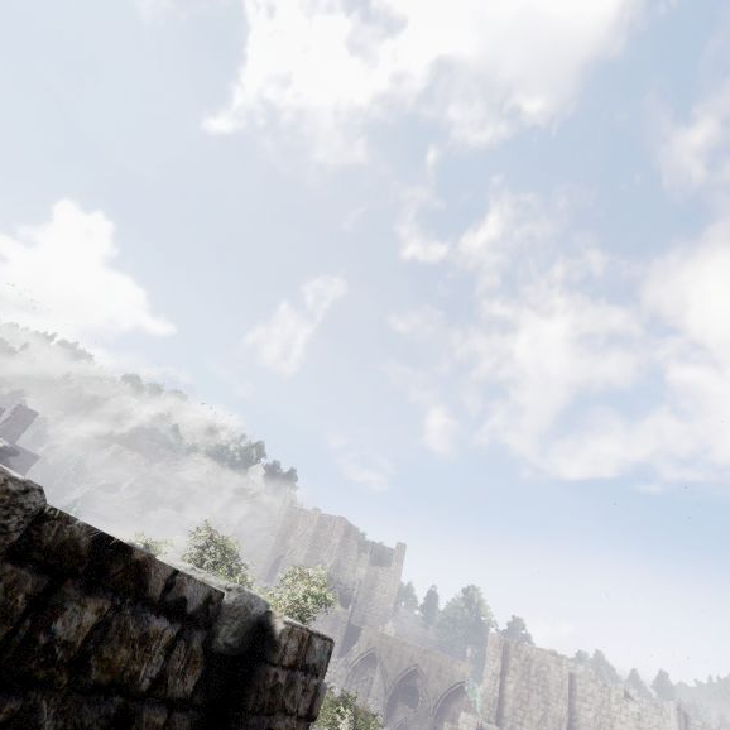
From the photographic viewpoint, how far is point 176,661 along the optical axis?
2.87 m

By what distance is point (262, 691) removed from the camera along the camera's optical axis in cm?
330

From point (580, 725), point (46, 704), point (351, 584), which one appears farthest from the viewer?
point (351, 584)

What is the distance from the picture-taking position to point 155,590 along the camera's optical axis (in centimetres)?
269

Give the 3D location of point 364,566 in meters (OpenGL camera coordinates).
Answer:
(-0.08, -29.60, -58.84)

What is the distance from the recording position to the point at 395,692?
34979 millimetres

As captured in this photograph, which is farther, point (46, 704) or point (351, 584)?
point (351, 584)

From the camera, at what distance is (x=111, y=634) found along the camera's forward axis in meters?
2.42

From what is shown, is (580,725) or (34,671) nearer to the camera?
(34,671)

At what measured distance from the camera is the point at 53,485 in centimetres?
6323

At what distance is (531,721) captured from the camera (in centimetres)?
3140

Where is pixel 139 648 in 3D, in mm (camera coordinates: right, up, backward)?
(-1443, -1827, -2595)

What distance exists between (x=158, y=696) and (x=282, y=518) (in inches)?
2559

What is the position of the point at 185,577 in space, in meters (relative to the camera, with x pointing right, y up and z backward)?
(-1.30, -1.55, -2.92)

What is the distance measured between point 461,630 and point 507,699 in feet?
129

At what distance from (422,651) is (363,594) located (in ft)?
74.4

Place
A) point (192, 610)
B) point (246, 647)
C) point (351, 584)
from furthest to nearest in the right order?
point (351, 584), point (246, 647), point (192, 610)

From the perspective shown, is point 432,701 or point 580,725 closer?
point 580,725

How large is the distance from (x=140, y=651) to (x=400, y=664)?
41.8 m

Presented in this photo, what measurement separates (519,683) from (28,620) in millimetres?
42332

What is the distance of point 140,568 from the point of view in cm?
258

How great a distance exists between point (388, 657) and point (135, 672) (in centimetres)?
4187

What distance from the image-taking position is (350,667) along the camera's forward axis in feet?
119
